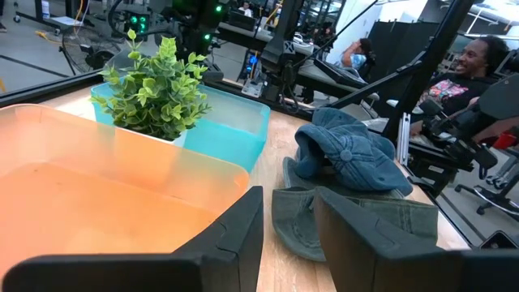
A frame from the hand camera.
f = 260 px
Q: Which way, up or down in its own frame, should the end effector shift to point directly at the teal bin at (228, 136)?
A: For pointing at the teal bin at (228, 136), the required vertical shift in gripper coordinates is down.
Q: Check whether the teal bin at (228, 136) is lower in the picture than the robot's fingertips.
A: No.
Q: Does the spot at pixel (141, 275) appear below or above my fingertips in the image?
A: In the image, the spot at pixel (141, 275) is below the fingertips.
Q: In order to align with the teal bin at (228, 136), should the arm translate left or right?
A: For alignment with the teal bin at (228, 136), the direction of travel is left.
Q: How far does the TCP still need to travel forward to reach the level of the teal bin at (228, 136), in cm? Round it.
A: The teal bin at (228, 136) lies ahead of the gripper tips, along the gripper axis, by 24 centimeters.
